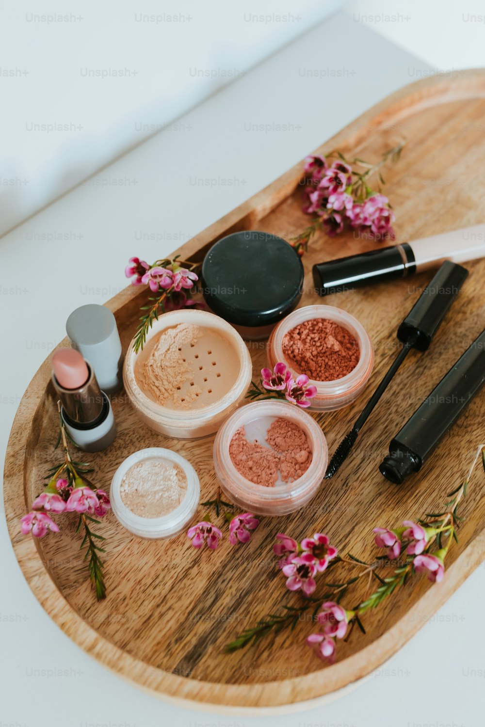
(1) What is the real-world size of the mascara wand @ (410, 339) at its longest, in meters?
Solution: Roughly 0.116 m.
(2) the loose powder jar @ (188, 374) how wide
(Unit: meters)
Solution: About 0.056 m across.
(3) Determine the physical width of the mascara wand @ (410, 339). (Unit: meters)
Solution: Best guess: 0.015 m.
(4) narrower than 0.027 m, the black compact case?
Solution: no
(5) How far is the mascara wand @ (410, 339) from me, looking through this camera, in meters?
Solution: Estimated at 0.457 m.
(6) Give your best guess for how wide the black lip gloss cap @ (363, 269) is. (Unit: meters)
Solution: I'd say 0.015 m.
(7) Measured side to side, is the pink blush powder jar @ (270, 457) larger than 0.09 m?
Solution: no
